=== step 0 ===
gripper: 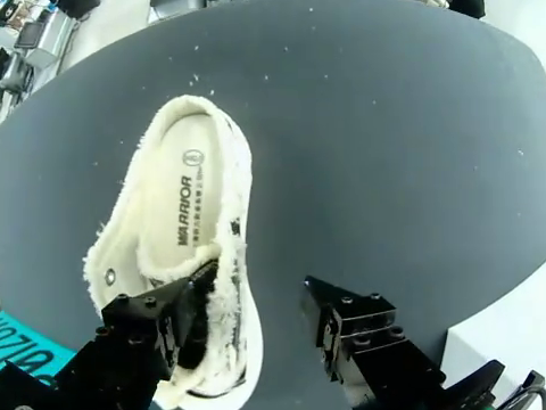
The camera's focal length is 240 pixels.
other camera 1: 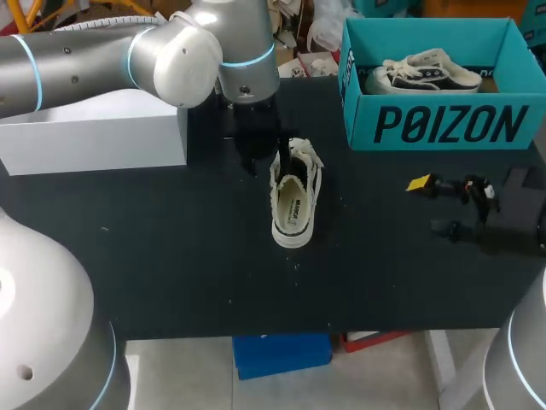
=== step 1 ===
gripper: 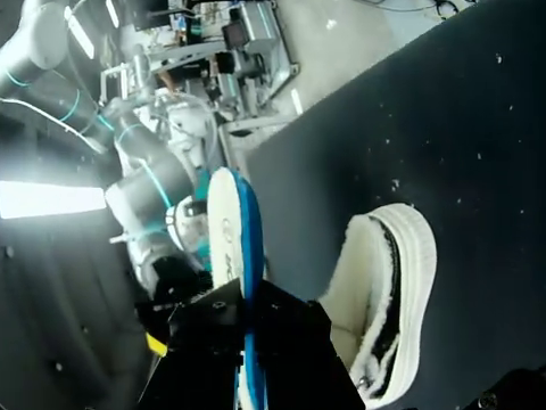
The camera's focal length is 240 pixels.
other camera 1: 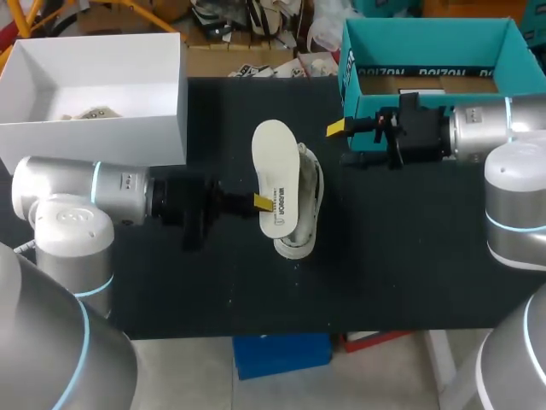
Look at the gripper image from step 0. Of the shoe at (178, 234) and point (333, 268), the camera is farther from point (333, 268).
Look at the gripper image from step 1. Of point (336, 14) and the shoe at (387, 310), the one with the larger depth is point (336, 14).
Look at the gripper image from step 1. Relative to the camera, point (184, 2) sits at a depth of 138.5 centimetres.
